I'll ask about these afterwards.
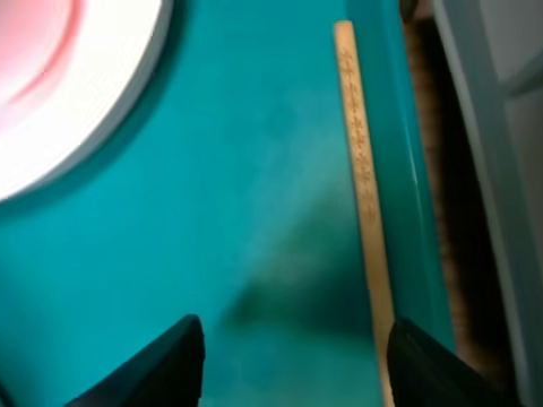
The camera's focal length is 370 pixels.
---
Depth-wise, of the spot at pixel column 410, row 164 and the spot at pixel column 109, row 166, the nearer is the spot at pixel column 410, row 164.
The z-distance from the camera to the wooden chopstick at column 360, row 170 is 12.7 cm.
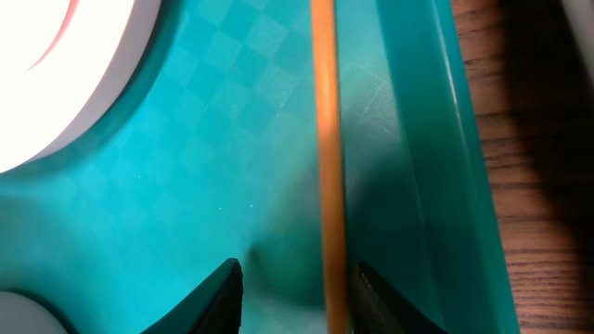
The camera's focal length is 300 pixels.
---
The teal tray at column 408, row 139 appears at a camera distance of 9.3 cm.
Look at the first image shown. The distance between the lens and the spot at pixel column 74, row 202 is 15.5 cm.
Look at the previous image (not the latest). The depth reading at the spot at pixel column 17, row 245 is 15.9 cm.
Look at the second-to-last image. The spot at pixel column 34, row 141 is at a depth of 14.4 cm.
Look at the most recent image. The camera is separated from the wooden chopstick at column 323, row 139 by 10.0 cm.
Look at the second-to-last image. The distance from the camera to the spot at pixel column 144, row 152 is 15.0 cm.
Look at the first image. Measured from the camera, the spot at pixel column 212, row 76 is 14.7 cm away.
